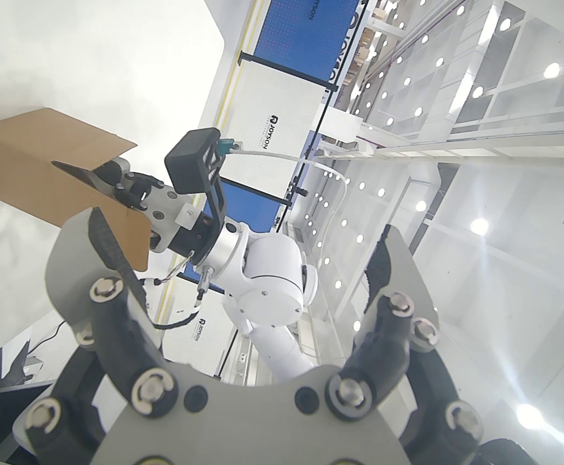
(1) Depth check: which is nearer the camera, pixel (x=538, y=233) or pixel (x=455, y=314)?
Solution: pixel (x=538, y=233)
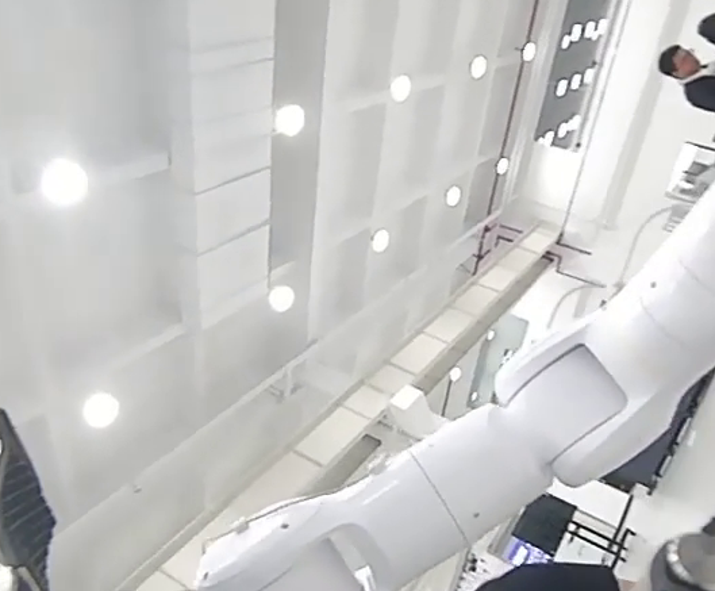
(2) Depth check: which is nearer the camera, pixel (x=220, y=445) or pixel (x=614, y=14)?
Solution: pixel (x=220, y=445)
